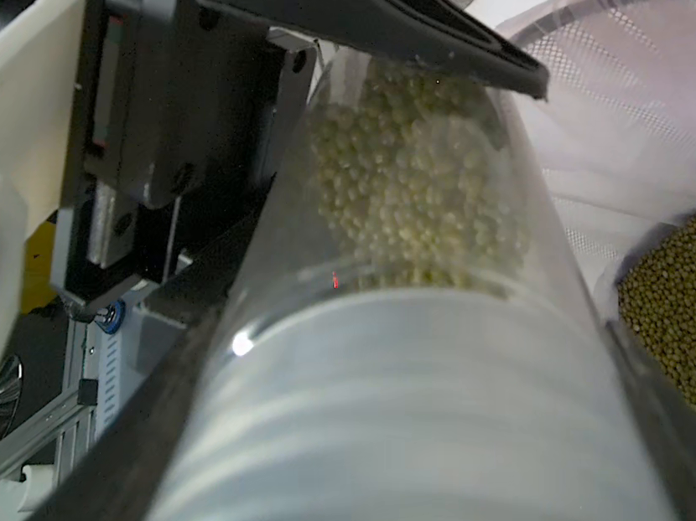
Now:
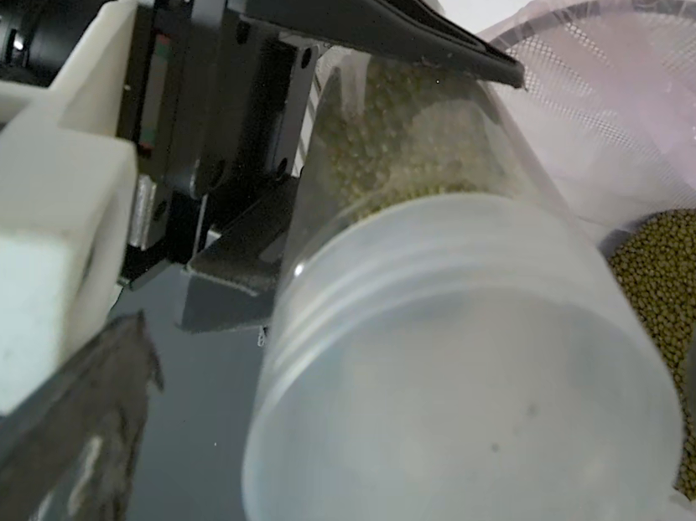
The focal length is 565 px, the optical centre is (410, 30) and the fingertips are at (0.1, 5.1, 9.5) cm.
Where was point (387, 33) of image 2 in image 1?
[376, 24]
